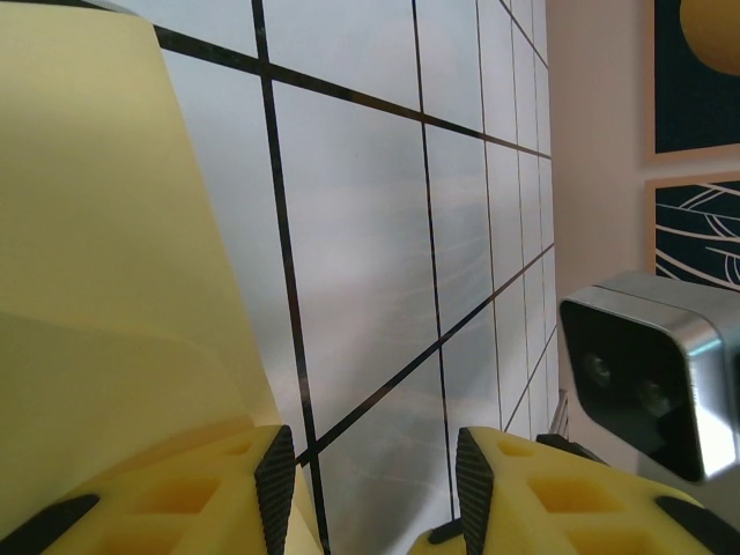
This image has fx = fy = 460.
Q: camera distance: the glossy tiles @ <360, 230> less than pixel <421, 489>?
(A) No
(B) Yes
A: (B)
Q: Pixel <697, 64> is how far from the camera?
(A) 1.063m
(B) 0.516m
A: (B)
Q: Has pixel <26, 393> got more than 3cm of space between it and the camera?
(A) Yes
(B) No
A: (A)
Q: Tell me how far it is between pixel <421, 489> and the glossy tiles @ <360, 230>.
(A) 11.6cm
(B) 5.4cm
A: (A)
